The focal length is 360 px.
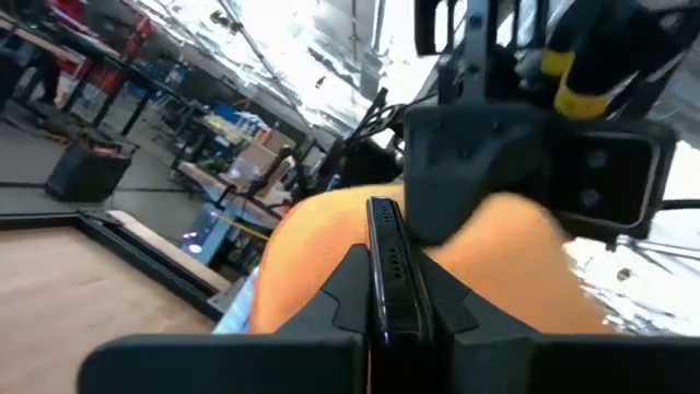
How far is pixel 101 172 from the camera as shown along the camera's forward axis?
2.730 metres

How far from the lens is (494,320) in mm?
62

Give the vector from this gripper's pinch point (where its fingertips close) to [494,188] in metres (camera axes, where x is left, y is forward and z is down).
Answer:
(-0.050, 0.039, -0.024)

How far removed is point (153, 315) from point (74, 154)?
8.713 feet

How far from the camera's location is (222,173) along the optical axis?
2.474 meters

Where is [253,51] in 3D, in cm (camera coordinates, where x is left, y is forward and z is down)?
(137.6, 489.1, -205.0)

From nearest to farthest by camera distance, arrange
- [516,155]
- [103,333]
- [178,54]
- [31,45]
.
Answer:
[516,155]
[103,333]
[31,45]
[178,54]

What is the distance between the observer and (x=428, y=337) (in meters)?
0.065

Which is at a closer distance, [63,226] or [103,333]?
[103,333]

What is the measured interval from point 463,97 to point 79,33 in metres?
4.728

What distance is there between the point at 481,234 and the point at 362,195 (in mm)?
49

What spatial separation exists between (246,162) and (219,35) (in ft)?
10.282

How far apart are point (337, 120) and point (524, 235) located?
16.733ft

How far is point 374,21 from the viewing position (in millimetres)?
3764

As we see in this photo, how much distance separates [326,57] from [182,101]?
2069 millimetres

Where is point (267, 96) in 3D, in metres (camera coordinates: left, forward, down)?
(1.216, 5.060, -1.472)

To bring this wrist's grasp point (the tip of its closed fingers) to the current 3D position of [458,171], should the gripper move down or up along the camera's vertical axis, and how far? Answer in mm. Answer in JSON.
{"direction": "up", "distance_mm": 31}

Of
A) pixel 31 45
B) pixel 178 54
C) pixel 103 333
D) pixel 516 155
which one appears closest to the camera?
pixel 516 155

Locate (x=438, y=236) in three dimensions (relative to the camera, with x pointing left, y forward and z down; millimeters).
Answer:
(-29, 121, 13)

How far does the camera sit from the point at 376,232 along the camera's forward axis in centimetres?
10.1

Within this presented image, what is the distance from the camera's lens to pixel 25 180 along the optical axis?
2.454 meters

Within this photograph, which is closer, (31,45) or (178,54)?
(31,45)

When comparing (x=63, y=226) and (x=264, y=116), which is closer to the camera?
(x=63, y=226)

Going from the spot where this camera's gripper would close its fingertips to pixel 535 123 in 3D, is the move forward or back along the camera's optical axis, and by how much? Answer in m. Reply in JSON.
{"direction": "forward", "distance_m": 0.038}

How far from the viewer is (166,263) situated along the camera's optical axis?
676mm

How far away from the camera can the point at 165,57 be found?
4.669 metres

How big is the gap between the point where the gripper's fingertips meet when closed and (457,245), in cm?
3.1
